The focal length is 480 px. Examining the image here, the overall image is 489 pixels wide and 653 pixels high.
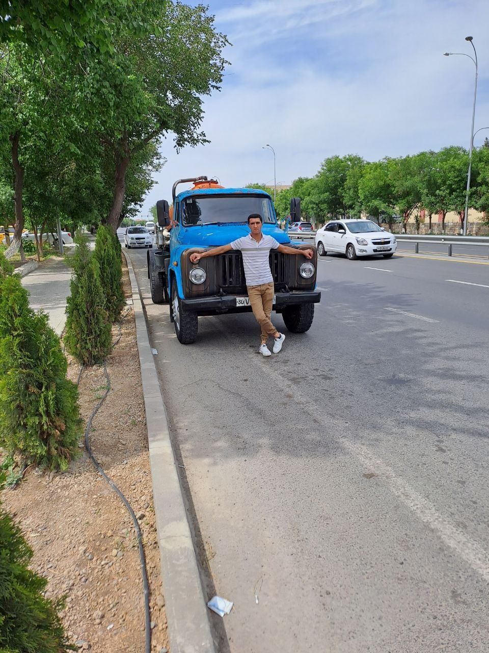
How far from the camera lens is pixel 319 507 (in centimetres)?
309

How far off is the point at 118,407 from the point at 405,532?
2924mm

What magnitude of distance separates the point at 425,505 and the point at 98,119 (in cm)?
1101

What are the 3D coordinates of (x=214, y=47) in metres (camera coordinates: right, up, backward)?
(-1.14, 10.67, -18.45)

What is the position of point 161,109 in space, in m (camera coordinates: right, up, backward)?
(-2.83, 7.40, -16.47)

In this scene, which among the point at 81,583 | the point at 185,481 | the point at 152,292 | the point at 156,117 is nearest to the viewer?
the point at 81,583

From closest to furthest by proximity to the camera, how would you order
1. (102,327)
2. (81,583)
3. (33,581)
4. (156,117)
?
(33,581)
(81,583)
(102,327)
(156,117)

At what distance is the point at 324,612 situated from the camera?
90.6 inches

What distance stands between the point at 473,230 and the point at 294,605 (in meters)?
56.2

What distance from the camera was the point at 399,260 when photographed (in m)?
20.0

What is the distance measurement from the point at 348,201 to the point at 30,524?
6542 centimetres

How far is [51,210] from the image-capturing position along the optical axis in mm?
23062

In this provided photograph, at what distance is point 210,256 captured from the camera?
6621 mm

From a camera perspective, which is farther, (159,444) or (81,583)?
(159,444)

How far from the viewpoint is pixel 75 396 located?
3705 millimetres

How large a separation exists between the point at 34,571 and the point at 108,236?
802 cm

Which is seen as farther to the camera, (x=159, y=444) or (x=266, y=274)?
(x=266, y=274)

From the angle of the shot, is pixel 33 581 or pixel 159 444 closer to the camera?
pixel 33 581

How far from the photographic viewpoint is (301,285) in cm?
714

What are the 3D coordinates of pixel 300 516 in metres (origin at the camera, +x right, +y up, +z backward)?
(0.35, -1.18, -3.02)

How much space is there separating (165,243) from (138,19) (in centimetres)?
494

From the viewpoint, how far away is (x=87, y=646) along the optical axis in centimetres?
210

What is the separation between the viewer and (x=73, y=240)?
7.58 m
